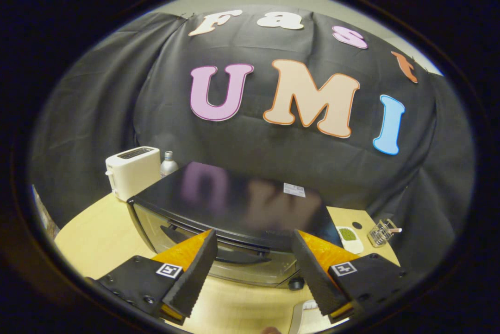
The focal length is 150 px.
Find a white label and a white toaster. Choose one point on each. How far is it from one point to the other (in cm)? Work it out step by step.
White label: pixel (291, 189), depth ≈ 31.9 cm
White toaster: pixel (133, 166), depth ≈ 36.9 cm
Gap in the image plane ≈ 47.8 cm
Depth gap = 36.9 − 31.9 = 5.0 cm
Straight-line distance = √(gap in the image plane² + depth gap²) = √(47.8² + 5.0²) = 48.1 cm
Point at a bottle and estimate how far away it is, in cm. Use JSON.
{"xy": [168, 165], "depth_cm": 40.7}
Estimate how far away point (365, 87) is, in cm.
41.6
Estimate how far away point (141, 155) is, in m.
0.412
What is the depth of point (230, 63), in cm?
46.4
